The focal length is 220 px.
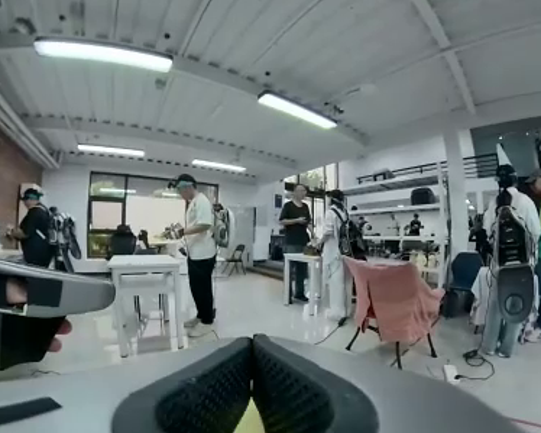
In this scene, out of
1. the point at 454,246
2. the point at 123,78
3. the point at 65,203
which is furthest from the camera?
the point at 65,203

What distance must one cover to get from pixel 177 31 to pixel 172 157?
134.69 inches

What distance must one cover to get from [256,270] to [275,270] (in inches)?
22.91

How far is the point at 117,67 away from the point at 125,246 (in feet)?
10.211

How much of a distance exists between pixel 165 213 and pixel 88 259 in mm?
2170

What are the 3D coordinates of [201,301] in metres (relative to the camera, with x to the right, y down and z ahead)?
(-0.716, 0.898, 2.133)

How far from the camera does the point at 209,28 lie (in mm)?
1670

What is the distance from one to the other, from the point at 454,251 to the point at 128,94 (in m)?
5.103

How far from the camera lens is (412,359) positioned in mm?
1473

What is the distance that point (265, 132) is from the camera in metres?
3.916

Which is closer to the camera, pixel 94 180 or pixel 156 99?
pixel 156 99

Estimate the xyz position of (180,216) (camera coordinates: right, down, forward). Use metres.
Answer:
(-2.269, -0.013, 5.238)

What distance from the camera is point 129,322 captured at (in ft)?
6.976

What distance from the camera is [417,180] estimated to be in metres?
2.938

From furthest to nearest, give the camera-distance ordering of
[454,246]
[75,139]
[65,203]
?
[65,203] → [75,139] → [454,246]

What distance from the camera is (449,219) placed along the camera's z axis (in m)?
2.800

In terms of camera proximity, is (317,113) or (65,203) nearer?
(317,113)

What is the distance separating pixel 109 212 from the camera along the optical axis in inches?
175.39

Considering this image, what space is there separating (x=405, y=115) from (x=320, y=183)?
13.969ft

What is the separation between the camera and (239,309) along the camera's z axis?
2904mm

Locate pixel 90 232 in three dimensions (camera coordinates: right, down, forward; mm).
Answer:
(-4222, 330, 4200)

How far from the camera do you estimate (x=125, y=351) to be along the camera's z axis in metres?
1.460
